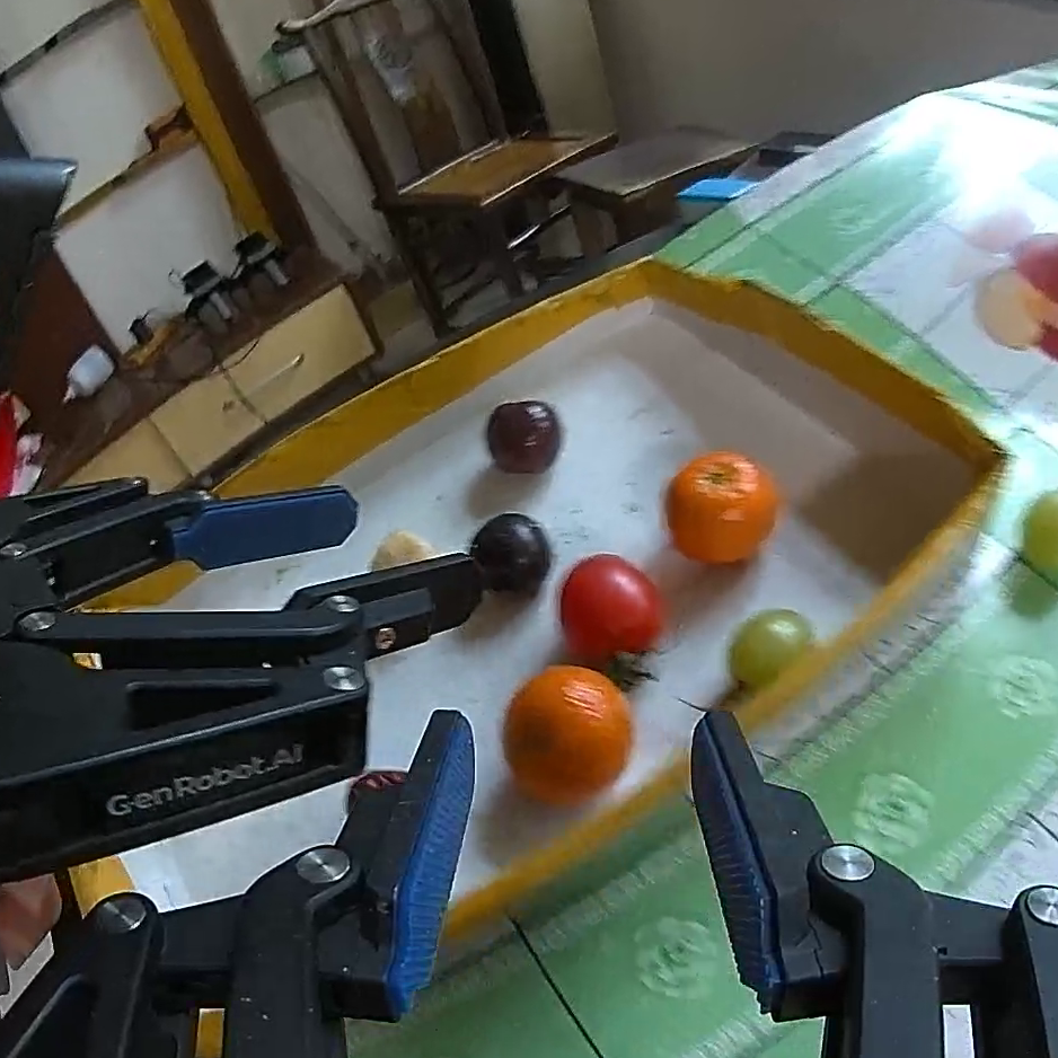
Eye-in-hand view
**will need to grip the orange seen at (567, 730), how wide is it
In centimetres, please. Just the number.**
3.2

